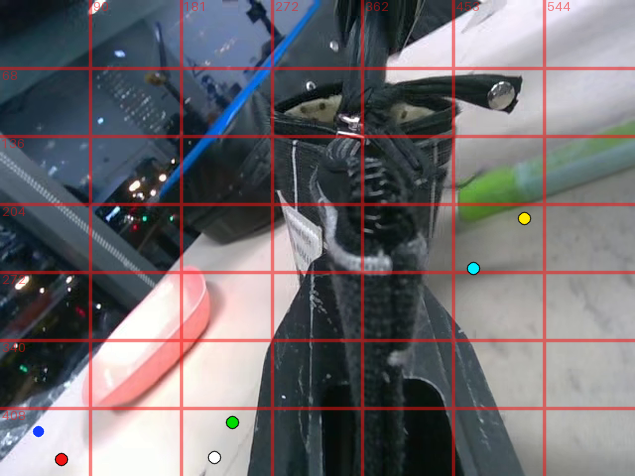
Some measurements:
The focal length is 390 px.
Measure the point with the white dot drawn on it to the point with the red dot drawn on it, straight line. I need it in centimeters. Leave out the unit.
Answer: 25.7
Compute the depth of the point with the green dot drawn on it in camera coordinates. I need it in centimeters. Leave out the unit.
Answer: 25.0
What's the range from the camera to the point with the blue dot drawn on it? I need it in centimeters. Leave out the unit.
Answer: 49.1
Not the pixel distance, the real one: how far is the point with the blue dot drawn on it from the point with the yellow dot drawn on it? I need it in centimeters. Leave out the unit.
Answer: 59.8
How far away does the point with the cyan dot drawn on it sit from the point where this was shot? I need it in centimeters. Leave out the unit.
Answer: 20.7
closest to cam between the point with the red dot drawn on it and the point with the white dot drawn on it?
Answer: point with the white dot drawn on it
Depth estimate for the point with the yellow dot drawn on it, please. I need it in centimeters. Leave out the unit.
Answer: 20.9
